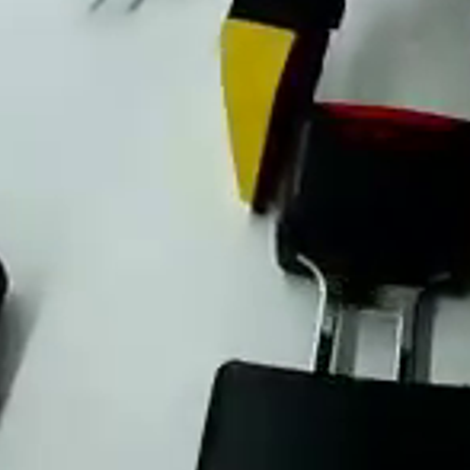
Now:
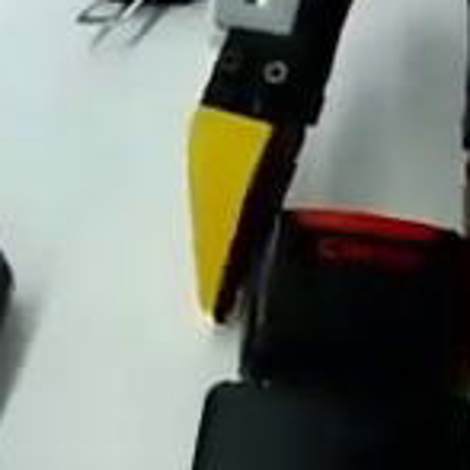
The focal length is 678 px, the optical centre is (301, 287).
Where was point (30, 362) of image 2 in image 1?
[28, 361]
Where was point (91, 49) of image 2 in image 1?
[90, 15]
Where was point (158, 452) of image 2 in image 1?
[157, 456]
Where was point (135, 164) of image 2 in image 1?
[135, 142]
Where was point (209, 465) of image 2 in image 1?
out of view
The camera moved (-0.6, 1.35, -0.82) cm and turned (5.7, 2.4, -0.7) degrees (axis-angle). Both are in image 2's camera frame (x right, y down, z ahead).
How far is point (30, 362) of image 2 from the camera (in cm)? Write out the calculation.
In image 1: (28, 361)
Lens distortion: too large to triangulate
Depth by eye ≈ 15.5 cm
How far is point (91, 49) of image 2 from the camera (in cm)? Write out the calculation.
In image 1: (90, 15)
Lens distortion: too large to triangulate
Depth by eye ≈ 24.7 cm
